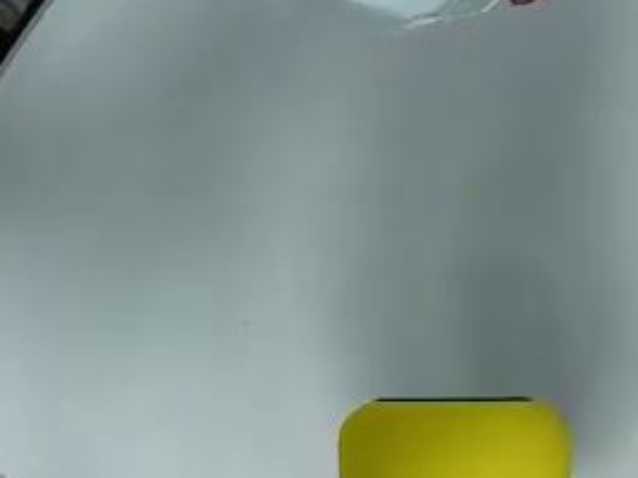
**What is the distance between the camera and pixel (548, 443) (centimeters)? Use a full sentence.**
Pixel (548, 443) has a depth from the camera of 8.6 centimeters.

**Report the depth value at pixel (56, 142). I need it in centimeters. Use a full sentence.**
The camera is separated from pixel (56, 142) by 26.0 centimeters.

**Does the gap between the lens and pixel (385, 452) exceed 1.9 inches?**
yes

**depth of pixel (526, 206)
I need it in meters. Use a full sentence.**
The camera is separated from pixel (526, 206) by 0.165 meters.

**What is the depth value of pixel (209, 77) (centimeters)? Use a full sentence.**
The camera is separated from pixel (209, 77) by 22.7 centimeters.

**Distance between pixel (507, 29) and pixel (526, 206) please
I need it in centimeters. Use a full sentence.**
A straight line from pixel (507, 29) to pixel (526, 206) would be 7.9 centimeters long.

